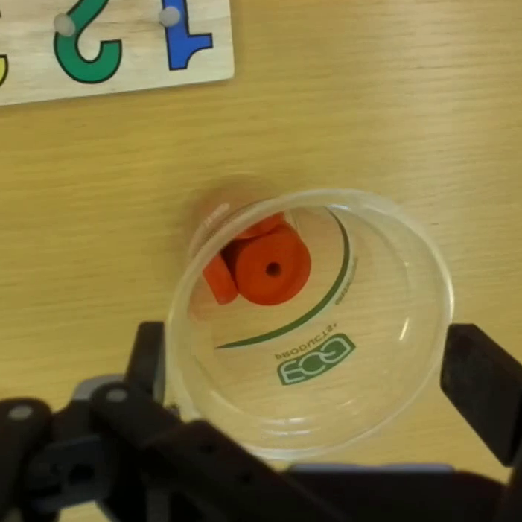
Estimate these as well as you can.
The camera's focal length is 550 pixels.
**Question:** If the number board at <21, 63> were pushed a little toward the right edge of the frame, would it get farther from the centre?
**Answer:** No.

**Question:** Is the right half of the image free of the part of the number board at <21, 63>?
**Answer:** Yes.

